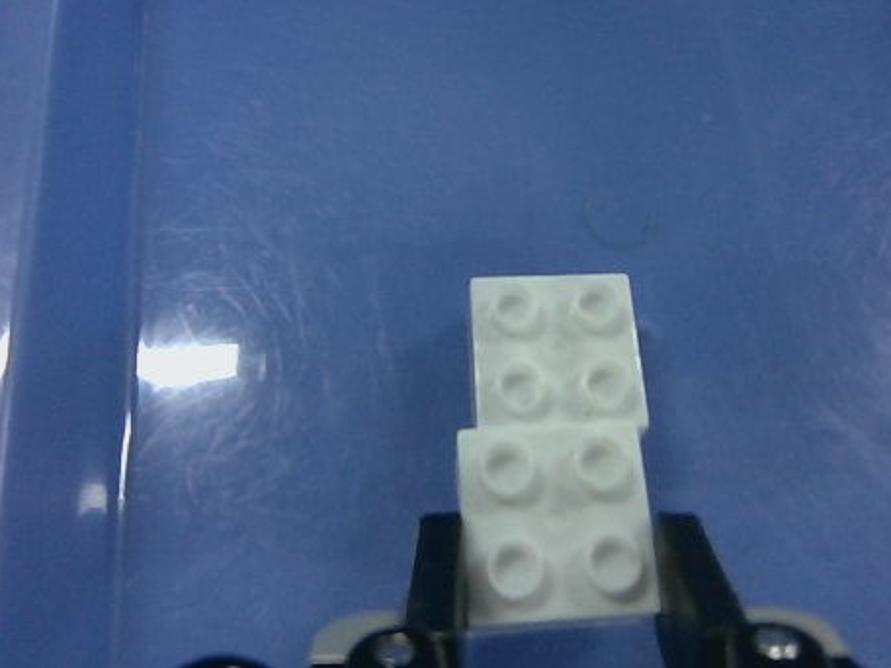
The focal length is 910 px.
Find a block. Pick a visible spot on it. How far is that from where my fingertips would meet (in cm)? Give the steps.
Where the fingertips would meet: pixel (559, 571), depth ≈ 16.0 cm
Block: pixel (551, 497), depth ≈ 15.3 cm
Forward = object depth − fingertip depth = 15.3 − 16.0 = -0.7 cm
Right of the fingertips ≈ -0.2 cm
Down from the fingertips ≈ -1.5 cm
Total distance = √(forward² + right² + down²) = √((-0.7)² + (-0.2)² + (-1.5)²) = 1.7 cm
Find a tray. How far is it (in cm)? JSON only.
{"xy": [346, 47], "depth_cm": 23.3}
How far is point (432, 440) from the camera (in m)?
0.186
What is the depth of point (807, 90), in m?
0.233
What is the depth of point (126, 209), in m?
0.205
